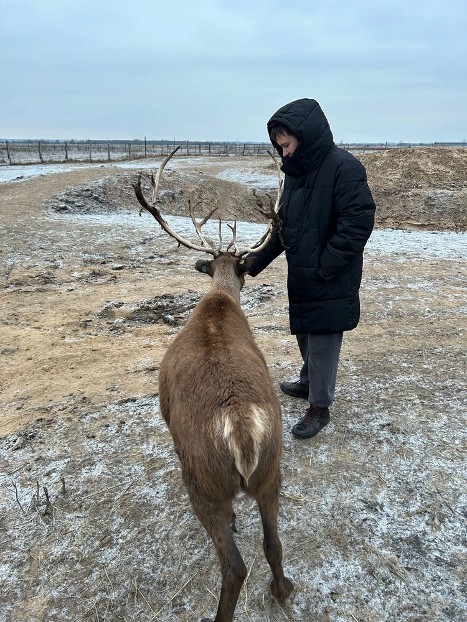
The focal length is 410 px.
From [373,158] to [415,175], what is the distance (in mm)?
3141

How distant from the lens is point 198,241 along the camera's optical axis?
34.4 feet

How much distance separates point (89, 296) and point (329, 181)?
499 centimetres

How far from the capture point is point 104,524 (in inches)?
111

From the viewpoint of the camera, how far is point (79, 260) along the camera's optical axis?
8570 mm

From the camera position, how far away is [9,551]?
8.59 ft

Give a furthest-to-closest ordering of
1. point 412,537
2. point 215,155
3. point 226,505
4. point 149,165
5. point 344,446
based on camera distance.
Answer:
point 215,155 → point 149,165 → point 344,446 → point 412,537 → point 226,505

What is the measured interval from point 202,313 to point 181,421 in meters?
1.03

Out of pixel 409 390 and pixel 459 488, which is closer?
pixel 459 488

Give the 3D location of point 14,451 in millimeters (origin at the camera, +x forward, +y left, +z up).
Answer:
(3463, 1865, -1193)

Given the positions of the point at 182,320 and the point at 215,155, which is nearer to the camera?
the point at 182,320

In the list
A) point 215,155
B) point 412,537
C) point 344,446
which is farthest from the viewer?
point 215,155

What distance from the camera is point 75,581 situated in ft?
8.02

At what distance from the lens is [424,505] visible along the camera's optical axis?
9.52 feet

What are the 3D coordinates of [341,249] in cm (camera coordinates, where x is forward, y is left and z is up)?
(310, -82, 47)

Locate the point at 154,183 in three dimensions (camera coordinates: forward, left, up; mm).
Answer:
(4492, 868, 1404)

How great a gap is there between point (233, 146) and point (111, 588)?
67656 millimetres

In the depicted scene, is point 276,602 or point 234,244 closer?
point 276,602

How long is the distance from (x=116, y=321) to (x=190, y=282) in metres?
1.94

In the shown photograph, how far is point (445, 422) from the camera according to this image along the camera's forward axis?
378 cm

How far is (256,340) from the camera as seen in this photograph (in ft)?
17.9

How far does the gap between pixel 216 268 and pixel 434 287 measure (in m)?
5.05

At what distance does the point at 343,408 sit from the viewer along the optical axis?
4043 mm
